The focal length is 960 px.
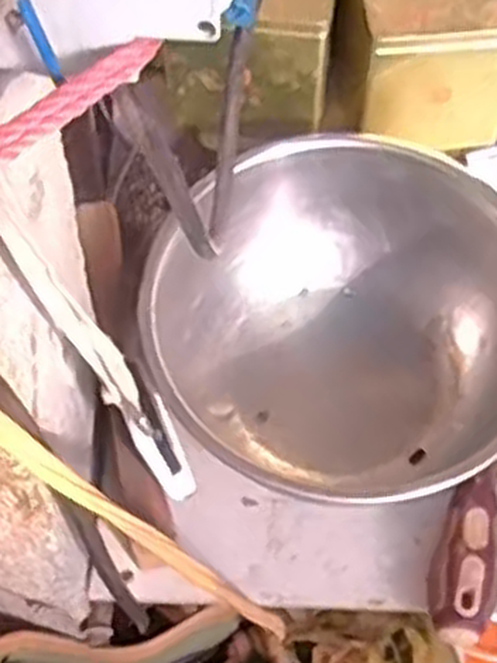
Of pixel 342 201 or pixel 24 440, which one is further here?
pixel 342 201

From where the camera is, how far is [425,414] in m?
0.52

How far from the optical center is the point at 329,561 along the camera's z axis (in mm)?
484

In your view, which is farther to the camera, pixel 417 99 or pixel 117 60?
pixel 417 99

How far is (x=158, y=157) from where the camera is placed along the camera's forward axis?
1.109 ft

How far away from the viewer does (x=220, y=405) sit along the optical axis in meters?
0.52

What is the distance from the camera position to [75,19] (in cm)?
26.3

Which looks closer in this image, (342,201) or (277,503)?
(277,503)

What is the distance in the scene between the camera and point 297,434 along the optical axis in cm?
51.9

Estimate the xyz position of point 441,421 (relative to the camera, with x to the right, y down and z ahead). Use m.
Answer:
(0.104, 0.049, 0.514)

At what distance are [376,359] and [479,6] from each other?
186mm

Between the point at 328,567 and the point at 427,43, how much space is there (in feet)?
0.86

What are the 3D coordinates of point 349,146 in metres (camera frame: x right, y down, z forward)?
(0.052, -0.094, 0.506)

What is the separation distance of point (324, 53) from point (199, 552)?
10.21 inches

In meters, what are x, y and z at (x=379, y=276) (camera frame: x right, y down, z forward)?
(0.074, -0.031, 0.551)

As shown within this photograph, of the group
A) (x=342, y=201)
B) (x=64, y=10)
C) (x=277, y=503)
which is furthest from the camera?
(x=342, y=201)

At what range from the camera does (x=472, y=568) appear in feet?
1.47

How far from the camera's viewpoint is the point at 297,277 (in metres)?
0.55

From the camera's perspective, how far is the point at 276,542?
1.604ft

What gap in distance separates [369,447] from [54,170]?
23.5 cm

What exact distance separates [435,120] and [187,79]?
0.444 ft

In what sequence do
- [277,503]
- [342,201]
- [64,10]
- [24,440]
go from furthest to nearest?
[342,201]
[277,503]
[24,440]
[64,10]

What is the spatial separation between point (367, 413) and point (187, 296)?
0.385ft
